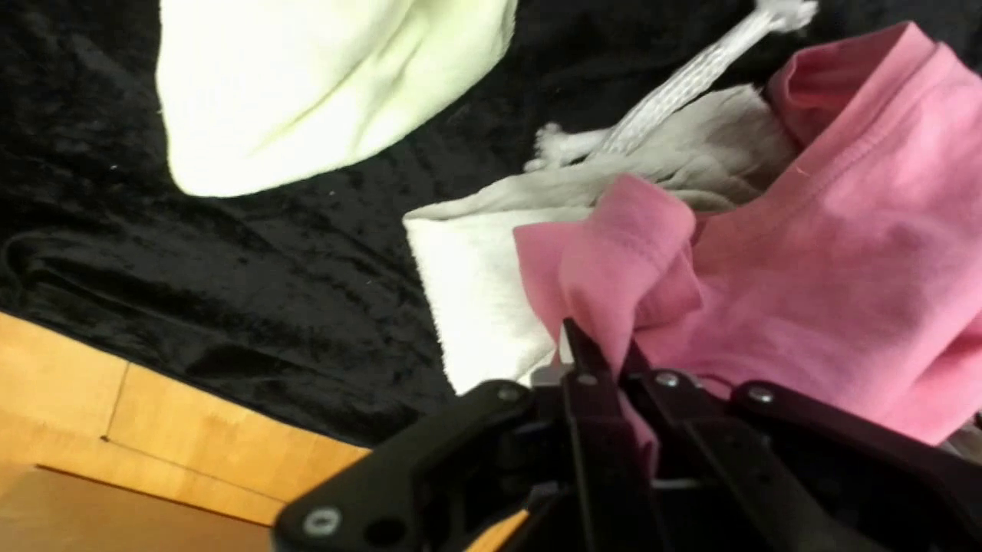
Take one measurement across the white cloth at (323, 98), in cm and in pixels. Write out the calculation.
Real size: about 13.2 cm
Opposite edges: (160, 98), (456, 98)
Size in the image = 456 - 160 = 296 px
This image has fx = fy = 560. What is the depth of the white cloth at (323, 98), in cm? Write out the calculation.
Depth = focal length * real size / size in the image = 560 * 13.2 / 296 = 25.0 cm
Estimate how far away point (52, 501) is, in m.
0.366
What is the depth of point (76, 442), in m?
0.374
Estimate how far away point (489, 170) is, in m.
0.279
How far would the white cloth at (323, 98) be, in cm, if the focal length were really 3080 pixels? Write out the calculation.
Depth = focal length * real size / size in the image = 3080 * 13.2 / 296 = 137.4 cm
